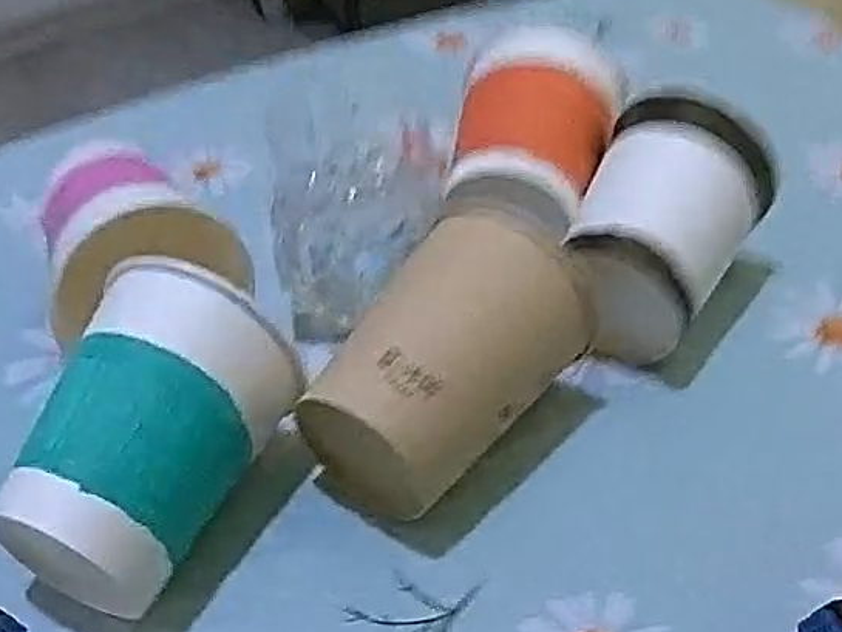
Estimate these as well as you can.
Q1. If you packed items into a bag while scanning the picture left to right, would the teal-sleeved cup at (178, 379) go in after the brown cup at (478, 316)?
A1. no

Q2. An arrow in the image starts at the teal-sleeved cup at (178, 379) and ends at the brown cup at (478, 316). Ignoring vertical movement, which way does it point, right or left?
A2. right

